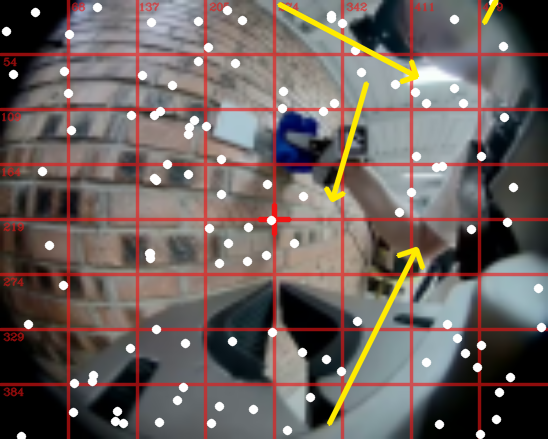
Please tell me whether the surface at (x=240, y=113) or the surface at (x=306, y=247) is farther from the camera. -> The surface at (x=306, y=247)
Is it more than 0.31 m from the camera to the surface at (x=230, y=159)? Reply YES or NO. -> NO
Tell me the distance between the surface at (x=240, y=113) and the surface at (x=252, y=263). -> 0.329 m
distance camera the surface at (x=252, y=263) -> 0.277 m
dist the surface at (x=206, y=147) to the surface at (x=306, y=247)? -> 0.390 m
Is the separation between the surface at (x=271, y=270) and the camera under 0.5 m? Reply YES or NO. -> YES
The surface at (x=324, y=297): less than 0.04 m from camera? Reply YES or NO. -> NO
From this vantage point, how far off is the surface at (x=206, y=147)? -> 0.199 m
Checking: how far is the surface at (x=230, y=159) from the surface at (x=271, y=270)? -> 0.273 m
